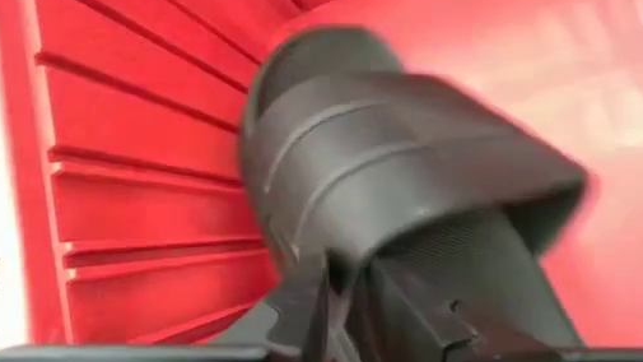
Input: How much distance separates the camera from pixel <133, 105>? Answer in a sentence.
Output: Pixel <133, 105> lies at roughly 6.6 in from the camera.
Input: How much distance separates the camera from pixel <195, 69>? Answer in a sentence.
Output: Pixel <195, 69> lies at roughly 8.5 in from the camera.
Input: How much distance separates the camera from pixel <531, 92>? Answer in a sentence.
Output: Pixel <531, 92> lies at roughly 10.4 in from the camera.
Input: How much distance separates the camera from pixel <597, 218>? Answer in a sentence.
Output: Pixel <597, 218> lies at roughly 9.3 in from the camera.
Input: How much distance separates the camera from pixel <576, 18>? Answer in a sentence.
Output: Pixel <576, 18> lies at roughly 10.2 in from the camera.
Input: How much distance separates the camera from pixel <5, 214>? Answer in a sentence.
Output: Pixel <5, 214> lies at roughly 4.5 in from the camera.
Input: Please tell me the depth of pixel <126, 287> as seen from the camera. Answer in a sentence.
Output: The scene depth at pixel <126, 287> is 5.3 in.
Input: How far apart, point to point, are pixel <597, 218> and pixel <576, 18>? Answer in a sentence.
Output: The distance from pixel <597, 218> to pixel <576, 18> is 4.9 in.
